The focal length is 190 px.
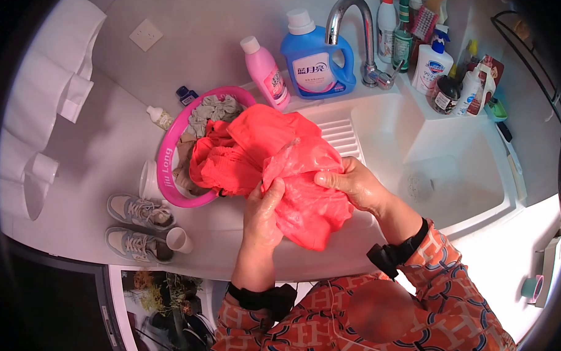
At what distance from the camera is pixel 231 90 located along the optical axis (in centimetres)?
48.2

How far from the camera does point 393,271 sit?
9.85 inches

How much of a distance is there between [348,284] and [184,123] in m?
0.635

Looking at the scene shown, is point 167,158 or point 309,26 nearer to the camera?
point 309,26

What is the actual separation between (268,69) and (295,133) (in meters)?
0.182

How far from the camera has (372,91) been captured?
494mm

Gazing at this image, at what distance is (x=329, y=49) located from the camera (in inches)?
13.81

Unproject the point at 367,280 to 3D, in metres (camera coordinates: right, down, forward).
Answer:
(0.157, 0.188, 0.276)

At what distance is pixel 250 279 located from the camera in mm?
258

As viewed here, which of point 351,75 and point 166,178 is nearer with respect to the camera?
point 351,75

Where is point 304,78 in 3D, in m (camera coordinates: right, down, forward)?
(0.060, -0.252, 0.441)

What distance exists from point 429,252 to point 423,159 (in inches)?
16.24

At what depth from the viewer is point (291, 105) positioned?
52.8cm

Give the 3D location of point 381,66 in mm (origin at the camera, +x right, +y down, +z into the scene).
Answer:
(318, -352, 466)

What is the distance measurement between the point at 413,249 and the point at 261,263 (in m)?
0.240

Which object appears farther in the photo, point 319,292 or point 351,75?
point 351,75

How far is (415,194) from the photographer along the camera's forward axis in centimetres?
49.9

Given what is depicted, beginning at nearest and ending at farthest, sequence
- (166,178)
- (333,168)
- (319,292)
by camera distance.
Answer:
(333,168) → (319,292) → (166,178)

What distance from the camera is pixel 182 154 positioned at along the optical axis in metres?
0.545

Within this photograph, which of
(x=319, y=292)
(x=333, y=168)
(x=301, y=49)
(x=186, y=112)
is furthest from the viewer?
(x=186, y=112)

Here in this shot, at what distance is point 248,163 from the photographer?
0.347 m

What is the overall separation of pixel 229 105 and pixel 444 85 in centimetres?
55.8

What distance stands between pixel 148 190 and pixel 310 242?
47.1cm
